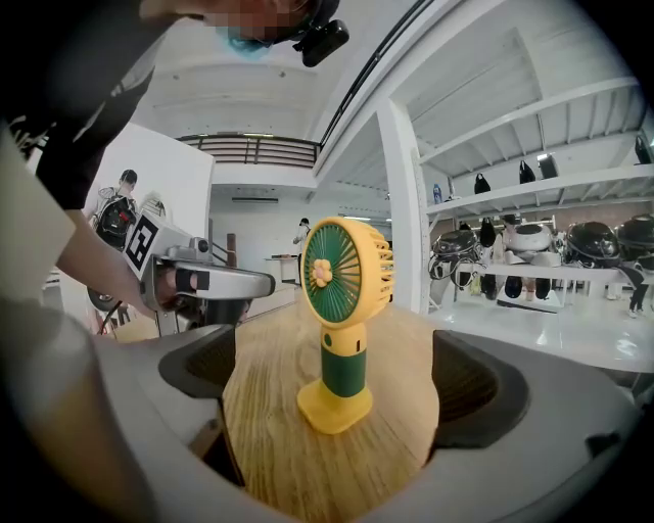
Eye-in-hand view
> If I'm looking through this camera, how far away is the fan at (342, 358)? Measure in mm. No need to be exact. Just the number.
97
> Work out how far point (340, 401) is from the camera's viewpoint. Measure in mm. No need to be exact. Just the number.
94
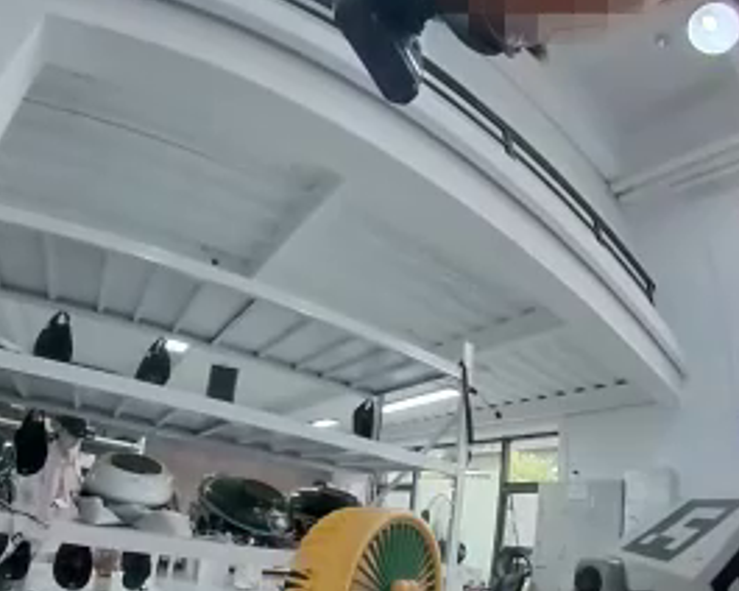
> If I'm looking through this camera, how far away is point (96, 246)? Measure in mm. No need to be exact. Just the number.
1112
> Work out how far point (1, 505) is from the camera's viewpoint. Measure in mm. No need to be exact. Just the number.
705
